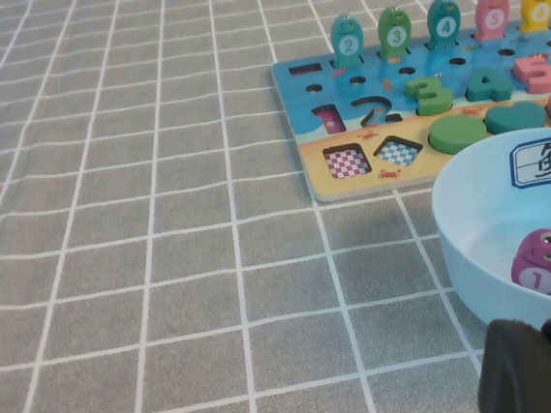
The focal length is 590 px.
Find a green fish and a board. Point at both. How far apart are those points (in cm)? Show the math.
Green fish: pixel (394, 23), depth ≈ 44.3 cm
Board: pixel (360, 131), depth ≈ 38.5 cm
Difference in the image plane ≈ 9.5 cm
Depth difference = 44.3 - 38.5 = 5.8 cm
Total distance = sqrt(difference in the image plane^2 + depth difference^2) = sqrt(9.5^2 + 5.8^2) = 11.1 cm
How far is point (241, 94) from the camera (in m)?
0.448
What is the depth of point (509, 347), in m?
0.100
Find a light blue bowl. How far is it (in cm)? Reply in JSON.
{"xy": [508, 188], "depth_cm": 30.5}
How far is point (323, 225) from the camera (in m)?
0.325
